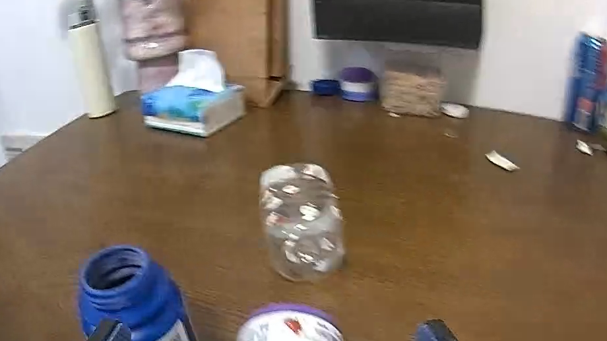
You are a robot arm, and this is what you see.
Let me know the length of the tissue box at (196, 112).
Maybe 167mm.
I'd like the distance from the camera to the tissue box at (196, 112).
It's about 568mm away.
